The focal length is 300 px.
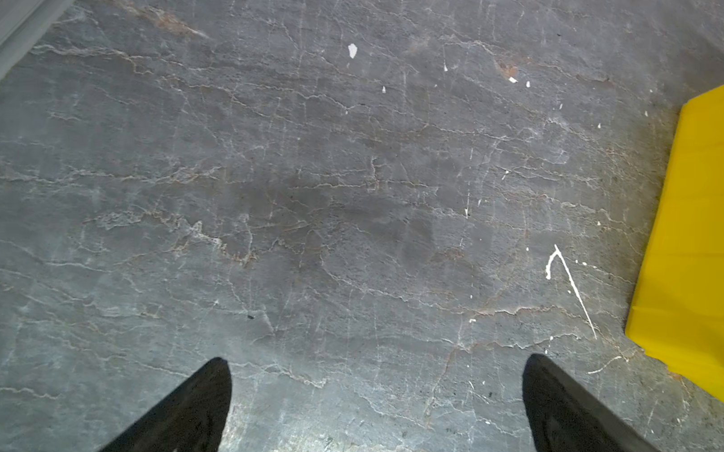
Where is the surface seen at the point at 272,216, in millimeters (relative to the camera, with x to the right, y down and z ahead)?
(-55, -6, 188)

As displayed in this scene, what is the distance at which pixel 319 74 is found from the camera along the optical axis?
20.5 cm

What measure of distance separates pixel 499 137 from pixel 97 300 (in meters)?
0.270

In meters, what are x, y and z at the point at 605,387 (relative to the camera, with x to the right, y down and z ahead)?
(0.174, 0.108, 0.212)

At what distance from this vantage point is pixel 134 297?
6.71 inches

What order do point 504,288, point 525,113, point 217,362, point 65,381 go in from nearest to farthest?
point 217,362
point 65,381
point 504,288
point 525,113

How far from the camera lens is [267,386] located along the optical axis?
17.6 centimetres

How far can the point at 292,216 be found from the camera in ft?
0.624

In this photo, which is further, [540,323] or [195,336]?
[540,323]

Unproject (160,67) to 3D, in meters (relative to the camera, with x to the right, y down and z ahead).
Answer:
(-0.124, -0.092, 0.188)

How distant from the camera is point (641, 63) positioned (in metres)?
0.261

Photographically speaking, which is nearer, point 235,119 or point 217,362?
point 217,362

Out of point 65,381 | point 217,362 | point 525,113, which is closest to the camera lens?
point 217,362

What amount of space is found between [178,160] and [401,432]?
20.1cm

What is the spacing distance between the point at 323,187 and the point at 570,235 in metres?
0.189

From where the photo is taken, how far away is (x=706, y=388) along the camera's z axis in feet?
0.705

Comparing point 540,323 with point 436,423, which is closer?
point 436,423

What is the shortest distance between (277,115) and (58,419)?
0.185 meters

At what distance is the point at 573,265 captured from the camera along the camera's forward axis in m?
0.221

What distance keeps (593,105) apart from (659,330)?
0.170 metres

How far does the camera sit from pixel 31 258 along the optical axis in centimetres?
16.5

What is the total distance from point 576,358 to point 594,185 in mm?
126

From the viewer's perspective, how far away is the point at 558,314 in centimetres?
21.3
